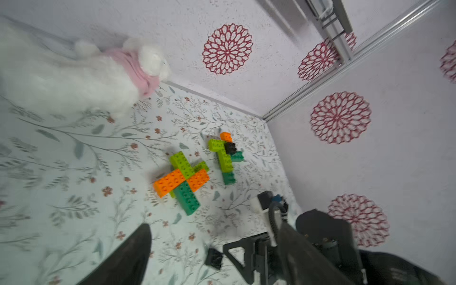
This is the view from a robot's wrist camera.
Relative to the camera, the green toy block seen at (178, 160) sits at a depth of 38.1 cm.
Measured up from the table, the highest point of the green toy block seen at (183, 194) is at 3.9 cm.
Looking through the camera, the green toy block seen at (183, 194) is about 35.0 cm away.
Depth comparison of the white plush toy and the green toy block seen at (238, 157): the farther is the green toy block.
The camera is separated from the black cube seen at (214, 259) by 35.4 cm.
